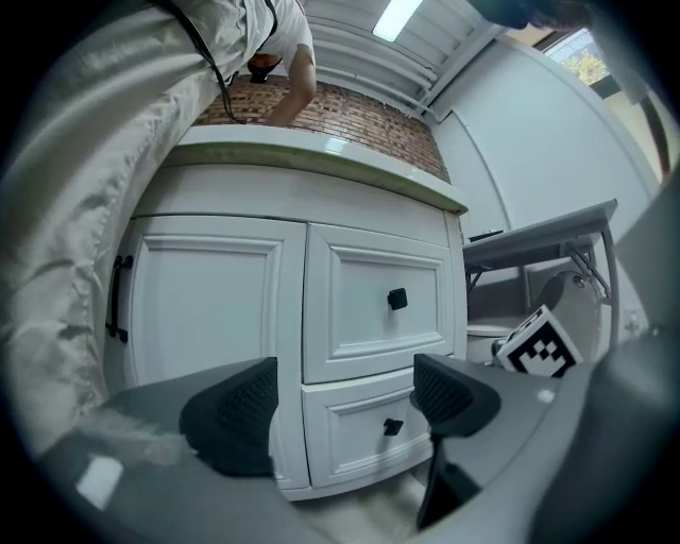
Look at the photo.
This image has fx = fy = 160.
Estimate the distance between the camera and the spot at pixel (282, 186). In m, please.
In this image, the depth of the spot at pixel (282, 186) is roughly 0.216 m.
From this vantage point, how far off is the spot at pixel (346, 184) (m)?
The spot at pixel (346, 184) is at a depth of 0.249 m.
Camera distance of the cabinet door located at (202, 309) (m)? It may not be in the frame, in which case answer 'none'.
In camera coordinates, the cabinet door located at (202, 309) has a depth of 0.161 m.
